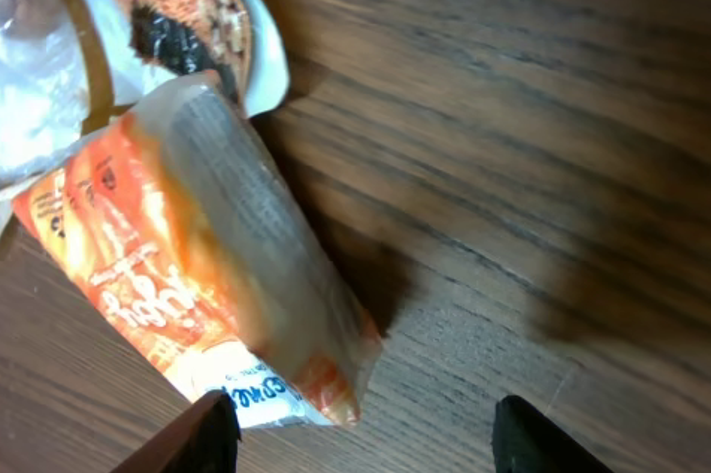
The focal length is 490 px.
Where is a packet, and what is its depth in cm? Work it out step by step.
Location: (166, 220)
Edges: (106, 130), (311, 421)
Apparent span = sqrt((311 - 106)^2 + (421 - 130)^2) = 356 px
True span: about 6.5 cm
Depth = focal length * true span / apparent span = 490 * 6.5 / 356 = 8.9 cm
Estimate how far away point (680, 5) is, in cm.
7.3
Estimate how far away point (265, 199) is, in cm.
9.6
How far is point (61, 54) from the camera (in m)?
0.106
